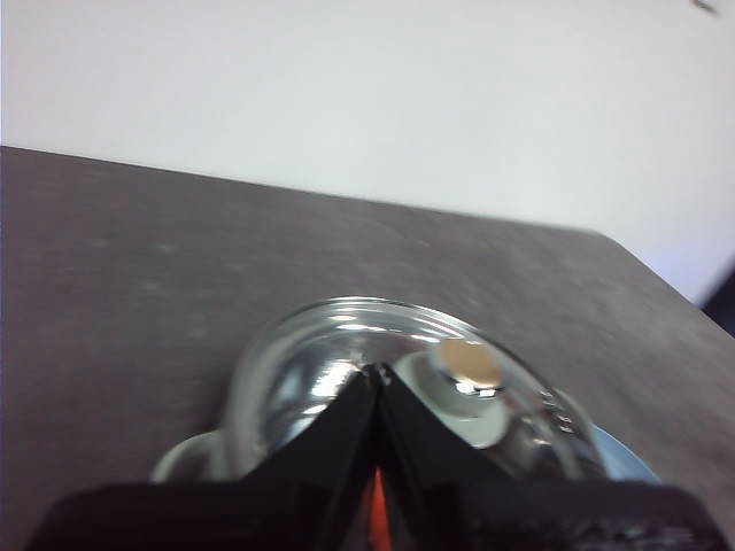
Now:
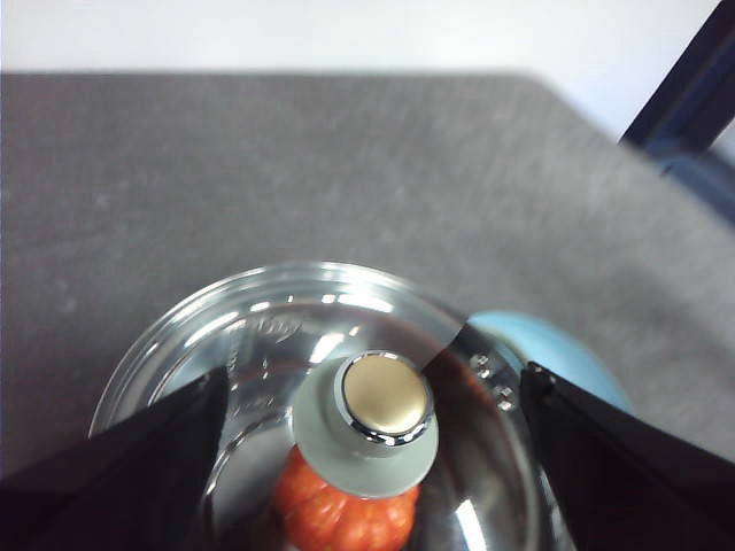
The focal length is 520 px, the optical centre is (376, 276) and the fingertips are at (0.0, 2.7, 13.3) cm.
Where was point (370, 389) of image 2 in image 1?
[457, 357]
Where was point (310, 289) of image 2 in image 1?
[403, 325]
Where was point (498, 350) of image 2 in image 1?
[561, 390]
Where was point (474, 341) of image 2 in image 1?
[539, 381]
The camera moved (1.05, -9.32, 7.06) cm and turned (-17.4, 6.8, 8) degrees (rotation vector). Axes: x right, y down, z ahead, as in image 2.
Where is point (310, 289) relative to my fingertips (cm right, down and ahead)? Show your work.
In image 1: (403, 325)
Lens distortion: small
With the camera's turn undone = (403, 325) rotated by (17.4, -6.8, -8) degrees = (336, 166)
Parallax in y = 166 - 289 = -123 px
Pixels from centre = 166 - 276 = -110 px
Depth = (focal length × move down - pixels from centre × move ahead) / parallax = (520 × (-9.32) - (-110) × 7.06) / (-123) = (-4846.4 - (-776.6)) / (-123) = -4069.8 / (-123) = 33.1 cm
Right of the camera = (x - centre x) × depth / focal length = (310 - 376) × 33.1 / 520 = -4.2 cm
Down from the camera = (y - centre y) × depth / focal length = (289 - 276) × 33.1 / 520 = 0.8 cm
From the fingertips = (right, down, depth) - fingertips = (-4.2, 0.8, 33.1) - (0.0, 2.7, 13.3) = (-4.2, -1.9, 19.8) cm
If I closed now, would that point be between the fingertips? no
